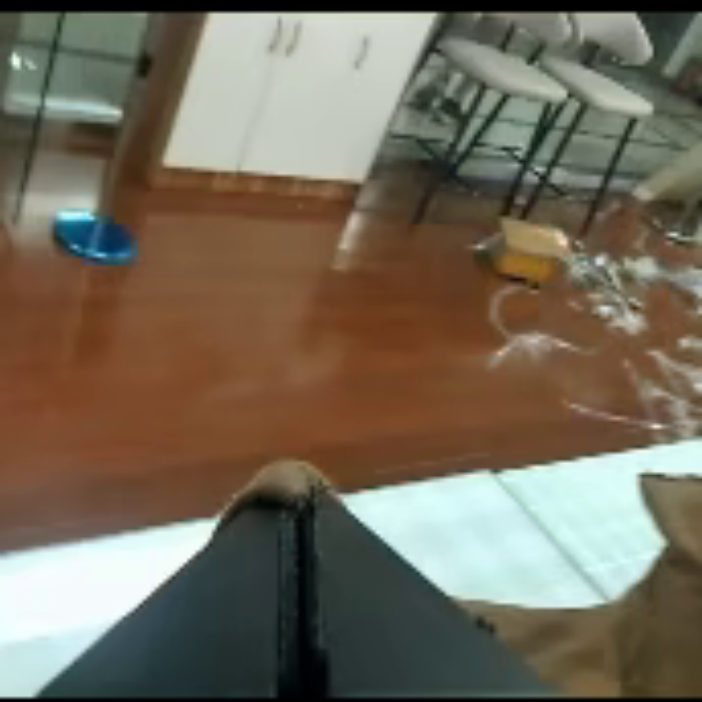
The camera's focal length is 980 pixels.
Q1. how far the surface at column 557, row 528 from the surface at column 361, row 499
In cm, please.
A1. 26.0cm

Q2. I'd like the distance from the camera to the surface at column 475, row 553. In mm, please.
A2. 1067mm

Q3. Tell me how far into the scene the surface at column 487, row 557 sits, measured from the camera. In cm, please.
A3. 107.1cm

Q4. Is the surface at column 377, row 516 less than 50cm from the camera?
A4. No

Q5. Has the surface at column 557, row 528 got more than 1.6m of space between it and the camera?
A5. No

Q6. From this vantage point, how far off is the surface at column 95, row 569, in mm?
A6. 840mm

